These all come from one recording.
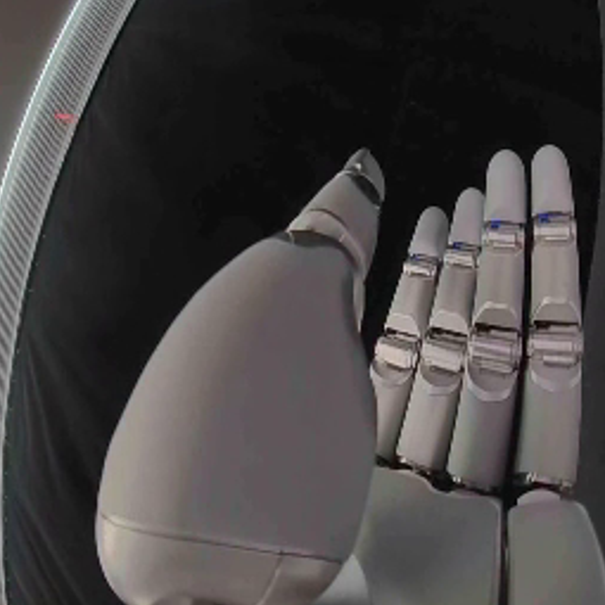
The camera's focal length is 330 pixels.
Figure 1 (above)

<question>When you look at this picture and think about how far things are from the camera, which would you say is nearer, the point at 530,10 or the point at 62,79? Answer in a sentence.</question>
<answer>The point at 530,10 is closer.</answer>
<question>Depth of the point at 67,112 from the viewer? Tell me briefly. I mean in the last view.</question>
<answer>Depth: 99.3 cm.</answer>
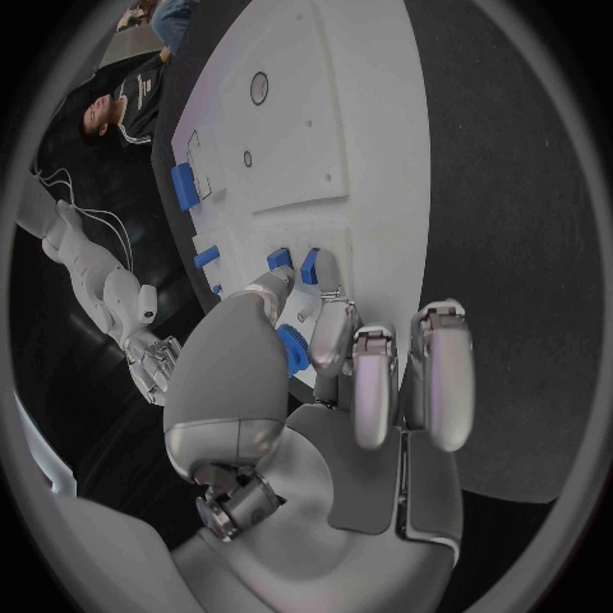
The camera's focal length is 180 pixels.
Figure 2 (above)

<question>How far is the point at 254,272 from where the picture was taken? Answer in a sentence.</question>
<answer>The camera is 21.1 cm from the point at 254,272.</answer>
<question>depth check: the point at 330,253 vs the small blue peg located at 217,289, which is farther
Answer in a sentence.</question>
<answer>The small blue peg located at 217,289 is deeper.</answer>
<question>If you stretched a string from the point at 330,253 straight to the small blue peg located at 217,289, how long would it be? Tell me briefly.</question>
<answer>About 24.3 cm apart.</answer>
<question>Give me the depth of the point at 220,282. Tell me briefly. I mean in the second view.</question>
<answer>Around 29.2 cm.</answer>
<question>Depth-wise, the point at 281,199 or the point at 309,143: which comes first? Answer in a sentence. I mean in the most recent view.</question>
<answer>That would be the point at 309,143.</answer>
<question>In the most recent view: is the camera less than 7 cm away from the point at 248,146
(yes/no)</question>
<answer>no</answer>
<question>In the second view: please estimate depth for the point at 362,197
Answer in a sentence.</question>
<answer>I'd say 9.8 cm.</answer>
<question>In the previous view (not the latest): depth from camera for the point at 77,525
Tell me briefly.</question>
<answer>76.1 cm, roughly.</answer>
